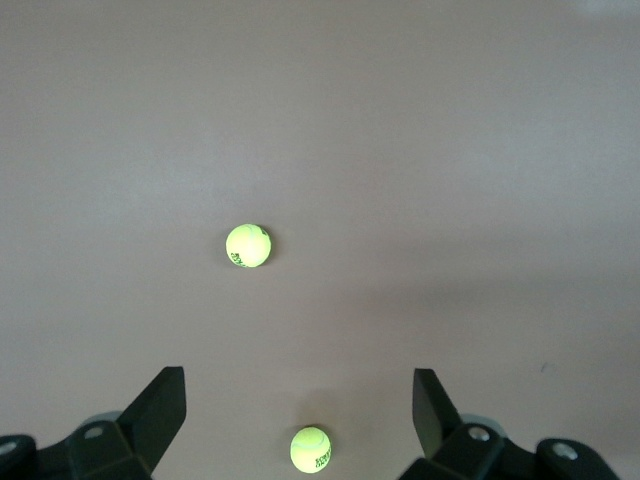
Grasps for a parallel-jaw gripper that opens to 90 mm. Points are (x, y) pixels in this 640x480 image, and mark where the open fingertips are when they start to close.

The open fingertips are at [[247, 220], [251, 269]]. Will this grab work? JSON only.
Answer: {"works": true}

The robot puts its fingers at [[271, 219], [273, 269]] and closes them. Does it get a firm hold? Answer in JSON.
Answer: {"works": false, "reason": "slips"}

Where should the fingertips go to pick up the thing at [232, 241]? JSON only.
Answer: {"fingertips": [[235, 221], [264, 268]]}

